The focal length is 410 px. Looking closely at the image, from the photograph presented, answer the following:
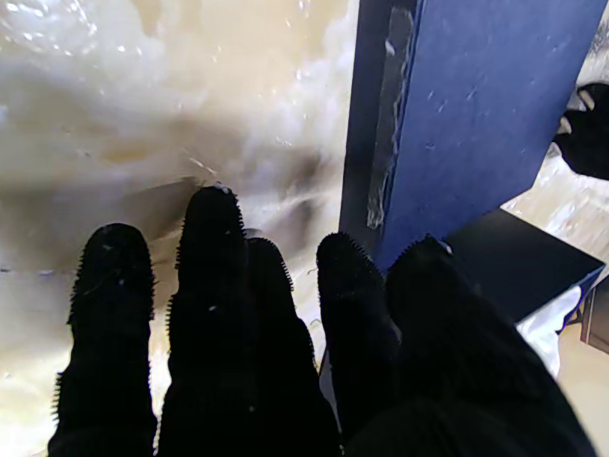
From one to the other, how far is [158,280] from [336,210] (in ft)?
0.26

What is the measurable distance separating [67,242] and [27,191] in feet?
0.06

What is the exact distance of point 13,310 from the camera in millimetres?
121

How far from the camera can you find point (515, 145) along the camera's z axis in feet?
0.63

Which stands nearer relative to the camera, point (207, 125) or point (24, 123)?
point (24, 123)

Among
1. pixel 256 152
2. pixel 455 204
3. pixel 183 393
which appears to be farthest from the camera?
pixel 455 204

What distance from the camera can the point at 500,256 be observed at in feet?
0.66

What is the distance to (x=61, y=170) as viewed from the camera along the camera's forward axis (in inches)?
4.25

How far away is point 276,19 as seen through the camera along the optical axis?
120 mm

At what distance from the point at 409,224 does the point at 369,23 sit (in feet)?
0.26

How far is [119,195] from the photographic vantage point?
0.395ft

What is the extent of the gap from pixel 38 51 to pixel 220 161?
55 mm

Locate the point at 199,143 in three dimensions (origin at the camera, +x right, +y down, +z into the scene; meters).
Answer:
(-0.032, -0.026, 0.126)

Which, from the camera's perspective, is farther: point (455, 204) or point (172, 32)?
point (455, 204)

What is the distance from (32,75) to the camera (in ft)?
0.31

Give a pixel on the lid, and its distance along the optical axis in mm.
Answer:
(468, 99), 150 mm

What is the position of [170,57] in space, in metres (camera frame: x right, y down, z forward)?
(-0.035, -0.045, 0.108)

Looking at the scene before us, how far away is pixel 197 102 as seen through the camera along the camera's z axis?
0.391 ft
